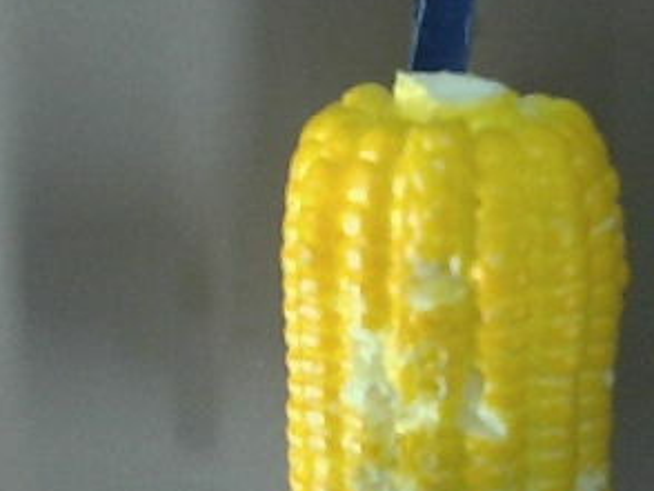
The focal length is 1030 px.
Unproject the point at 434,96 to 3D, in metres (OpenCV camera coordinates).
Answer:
(0.015, -0.021, 0.144)

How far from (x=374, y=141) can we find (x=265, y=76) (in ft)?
0.13

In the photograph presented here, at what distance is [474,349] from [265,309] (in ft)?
0.19

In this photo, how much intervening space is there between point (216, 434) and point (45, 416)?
0.104 ft

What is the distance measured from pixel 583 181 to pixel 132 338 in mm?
90

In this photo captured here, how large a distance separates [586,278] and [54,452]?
109 millimetres

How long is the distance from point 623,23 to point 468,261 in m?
0.06

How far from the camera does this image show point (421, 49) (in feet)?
0.57

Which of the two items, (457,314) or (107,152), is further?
(107,152)

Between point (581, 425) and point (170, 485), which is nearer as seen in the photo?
point (581, 425)

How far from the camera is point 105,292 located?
7.39 inches

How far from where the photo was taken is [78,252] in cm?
18.5

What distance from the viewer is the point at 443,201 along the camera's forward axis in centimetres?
13.6

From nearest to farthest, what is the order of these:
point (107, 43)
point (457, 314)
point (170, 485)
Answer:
point (457, 314) < point (107, 43) < point (170, 485)

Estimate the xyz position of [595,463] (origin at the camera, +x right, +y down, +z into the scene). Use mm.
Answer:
(39, 32, 151)

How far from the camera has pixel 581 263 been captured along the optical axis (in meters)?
0.14

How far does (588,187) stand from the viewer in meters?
0.14

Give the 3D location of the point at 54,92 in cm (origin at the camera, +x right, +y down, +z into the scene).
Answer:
(-4.6, -2.6, 17.7)

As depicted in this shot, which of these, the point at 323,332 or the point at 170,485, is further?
the point at 170,485

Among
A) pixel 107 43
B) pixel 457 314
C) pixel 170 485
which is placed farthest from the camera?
pixel 170 485

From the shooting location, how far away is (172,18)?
17.3 cm

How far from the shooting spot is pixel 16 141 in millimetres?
180

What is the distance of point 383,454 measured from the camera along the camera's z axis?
0.15 m
